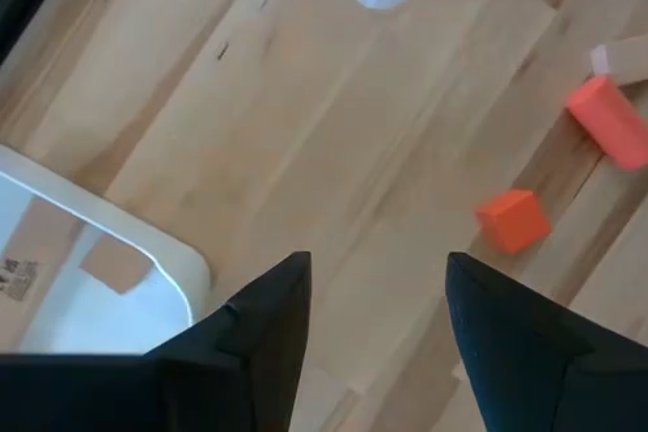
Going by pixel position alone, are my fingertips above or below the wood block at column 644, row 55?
Below.
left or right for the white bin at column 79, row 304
Left.
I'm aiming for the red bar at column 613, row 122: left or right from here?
Right.
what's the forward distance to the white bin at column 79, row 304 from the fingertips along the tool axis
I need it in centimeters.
13.9 cm.
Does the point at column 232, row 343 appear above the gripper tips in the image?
No.
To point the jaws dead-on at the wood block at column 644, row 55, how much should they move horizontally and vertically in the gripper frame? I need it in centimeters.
Right: 18.7 cm, up: 5.1 cm.
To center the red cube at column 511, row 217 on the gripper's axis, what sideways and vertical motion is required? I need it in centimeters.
Right: 9.3 cm, down: 4.6 cm.
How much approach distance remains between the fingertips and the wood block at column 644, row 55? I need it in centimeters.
20.0 cm.
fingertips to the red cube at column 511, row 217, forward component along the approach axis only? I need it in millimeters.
152 mm.
